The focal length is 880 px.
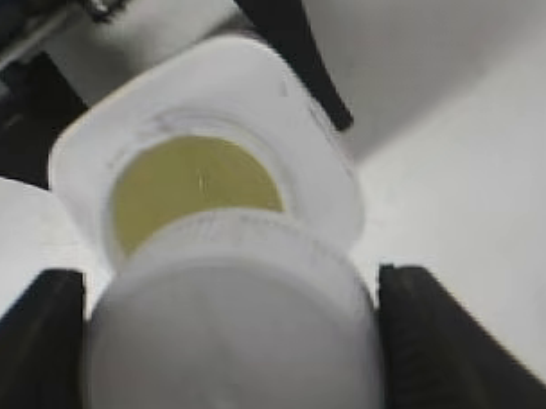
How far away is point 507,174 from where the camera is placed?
0.273 meters

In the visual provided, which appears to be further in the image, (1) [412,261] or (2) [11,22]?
(1) [412,261]

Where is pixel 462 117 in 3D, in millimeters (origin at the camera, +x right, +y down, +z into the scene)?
(58, -27, 271)

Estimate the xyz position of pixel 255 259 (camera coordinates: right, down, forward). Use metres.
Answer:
(-0.002, 0.007, 0.108)

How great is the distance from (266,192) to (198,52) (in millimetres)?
34

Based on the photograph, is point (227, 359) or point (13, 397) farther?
point (227, 359)

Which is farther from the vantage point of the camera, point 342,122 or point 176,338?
point 342,122

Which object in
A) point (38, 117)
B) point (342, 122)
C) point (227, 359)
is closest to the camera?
point (227, 359)

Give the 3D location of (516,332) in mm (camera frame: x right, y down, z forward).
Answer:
(76, 40, 284)

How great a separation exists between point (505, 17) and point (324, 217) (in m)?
0.116

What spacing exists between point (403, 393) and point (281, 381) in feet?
0.049

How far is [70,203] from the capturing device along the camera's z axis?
187 mm

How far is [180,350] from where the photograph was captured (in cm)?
11.0

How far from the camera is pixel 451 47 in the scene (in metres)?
0.267

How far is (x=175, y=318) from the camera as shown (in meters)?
0.109

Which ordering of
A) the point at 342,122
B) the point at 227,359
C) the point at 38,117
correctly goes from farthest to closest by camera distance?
the point at 342,122
the point at 38,117
the point at 227,359

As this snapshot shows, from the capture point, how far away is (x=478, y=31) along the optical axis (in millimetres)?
265

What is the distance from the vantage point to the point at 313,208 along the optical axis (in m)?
0.181

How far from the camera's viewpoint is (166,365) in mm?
110

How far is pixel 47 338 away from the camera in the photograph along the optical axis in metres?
0.098

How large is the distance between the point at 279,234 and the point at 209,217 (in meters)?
0.010

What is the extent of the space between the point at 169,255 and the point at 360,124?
0.564ft
